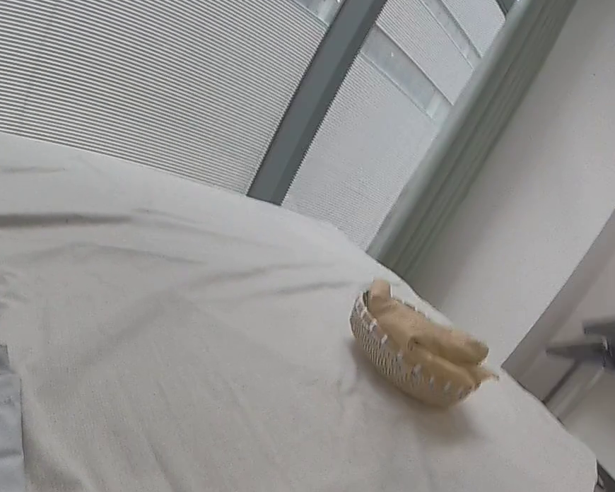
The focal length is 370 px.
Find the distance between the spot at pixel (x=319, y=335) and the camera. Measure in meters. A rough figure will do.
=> 0.62
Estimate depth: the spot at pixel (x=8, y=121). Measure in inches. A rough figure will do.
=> 37
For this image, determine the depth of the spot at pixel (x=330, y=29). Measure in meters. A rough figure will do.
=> 1.48
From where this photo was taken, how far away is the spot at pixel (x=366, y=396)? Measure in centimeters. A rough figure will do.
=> 51
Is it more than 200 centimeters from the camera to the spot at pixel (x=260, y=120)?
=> no
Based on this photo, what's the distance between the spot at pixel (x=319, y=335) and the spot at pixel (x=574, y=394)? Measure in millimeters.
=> 2327
